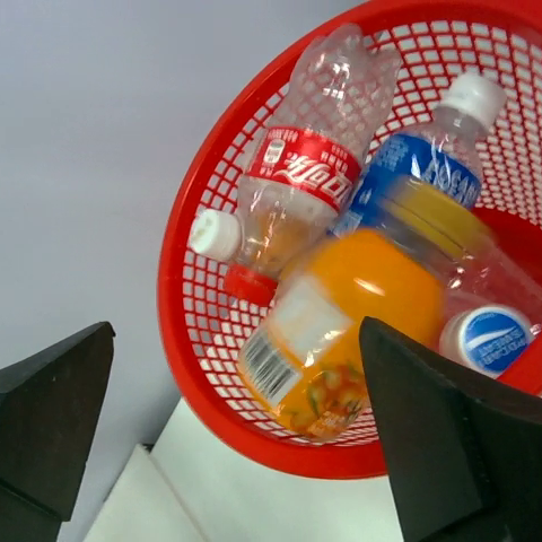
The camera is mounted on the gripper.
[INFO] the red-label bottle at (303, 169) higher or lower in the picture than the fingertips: higher
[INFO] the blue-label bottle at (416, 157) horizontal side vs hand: right
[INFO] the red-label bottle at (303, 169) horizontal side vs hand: right
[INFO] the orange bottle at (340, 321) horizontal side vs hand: right
